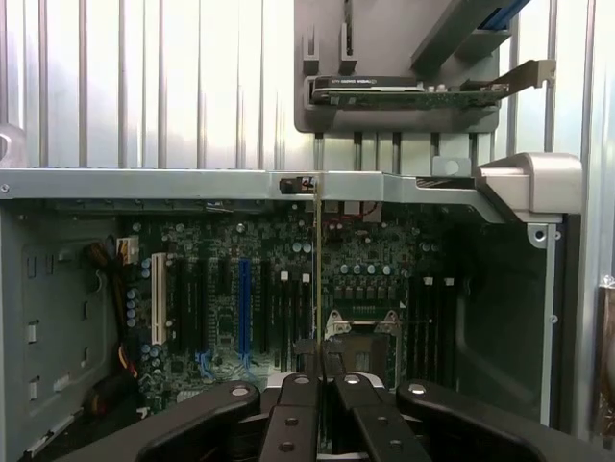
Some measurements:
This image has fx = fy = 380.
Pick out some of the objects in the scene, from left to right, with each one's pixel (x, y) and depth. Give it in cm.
- green computer motherboard: [227, 292], 36.8 cm
- gray plastic holder: [435, 42], 32.5 cm

